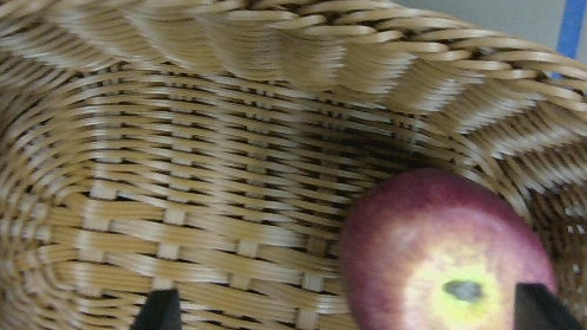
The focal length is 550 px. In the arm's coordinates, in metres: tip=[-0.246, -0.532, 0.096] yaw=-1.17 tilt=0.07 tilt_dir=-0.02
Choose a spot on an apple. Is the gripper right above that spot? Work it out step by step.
Apple: pixel (436, 252)
Spot straight below the gripper: (326, 227)
Error right in the image: about 0.032 m
Error up in the image: about 0.007 m (measured parallel to the ground, though from here the point appears below the landing spot)
Image right, in the arm's axes = (cos(yaw), sin(yaw)) = (cos(-1.17), sin(-1.17)) = (0.390, -0.921)
Image up, in the arm's axes = (-sin(yaw), cos(yaw)) = (0.921, 0.390)
Move = error right * image right + error up * image up = 0.032 * (0.390, -0.921) + 0.007 * (0.921, 0.390) = (0.019, -0.027) m
New position = tip + move = (-0.246, -0.532) + (0.019, -0.027) = (-0.227, -0.559) m
Distance to move = sqrt(0.019^2 + (-0.027)^2) = 0.033 m
Lined up (within 0.02 m)? 0.033 >= 0.02, so no
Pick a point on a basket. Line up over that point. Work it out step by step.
Basket: pixel (148, 124)
Spot straight below the gripper: (326, 227)
Error right in the image: about -0.075 m
Error up in the image: about 0.046 m
Image right, in the arm's axes = (cos(yaw), sin(yaw)) = (cos(-1.17), sin(-1.17)) = (0.390, -0.921)
Image up, in the arm's axes = (-sin(yaw), cos(yaw)) = (0.921, 0.390)
Move = error right * image right + error up * image up = -0.075 * (0.390, -0.921) + 0.046 * (0.921, 0.390) = (0.013, 0.087) m
New position = tip + move = (-0.246, -0.532) + (0.013, 0.087) = (-0.233, -0.445) m
Distance to move = sqrt(0.013^2 + 0.087^2) = 0.088 m
Lined up before the move (within 0.02 m)? 0.088 >= 0.02, so no
